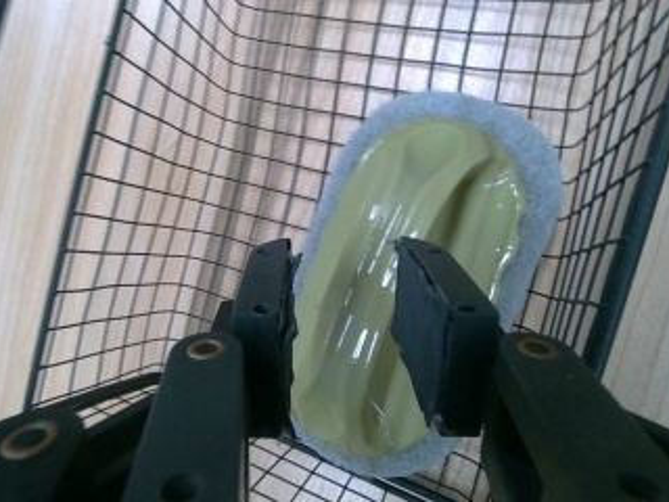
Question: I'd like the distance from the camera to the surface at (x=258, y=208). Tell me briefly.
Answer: Relative to the camera, the surface at (x=258, y=208) sits at a depth of 20.2 centimetres.

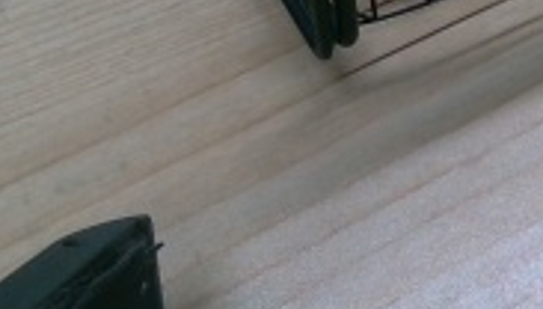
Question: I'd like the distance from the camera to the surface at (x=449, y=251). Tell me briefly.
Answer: Relative to the camera, the surface at (x=449, y=251) sits at a depth of 10.2 centimetres.

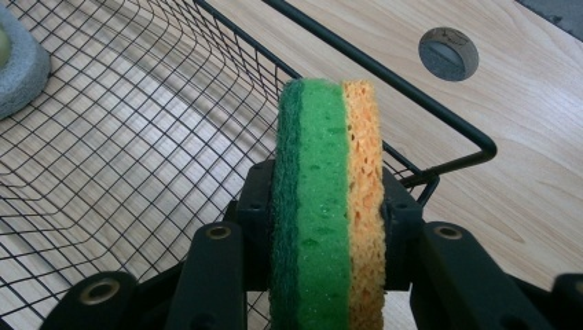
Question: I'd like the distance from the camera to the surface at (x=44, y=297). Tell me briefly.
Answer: Relative to the camera, the surface at (x=44, y=297) sits at a depth of 17.1 centimetres.

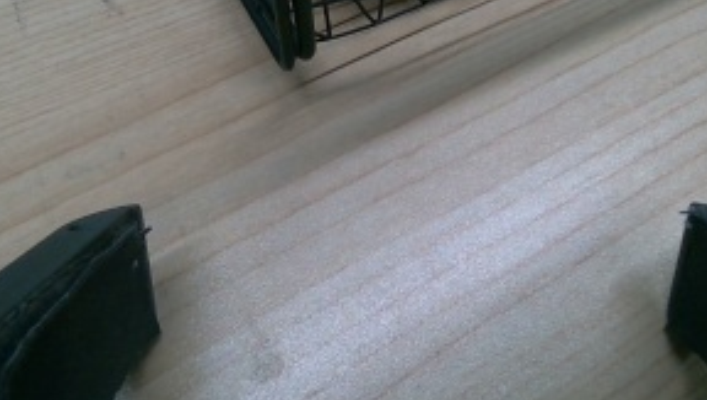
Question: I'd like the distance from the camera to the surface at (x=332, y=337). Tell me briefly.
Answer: Relative to the camera, the surface at (x=332, y=337) sits at a depth of 9.8 centimetres.

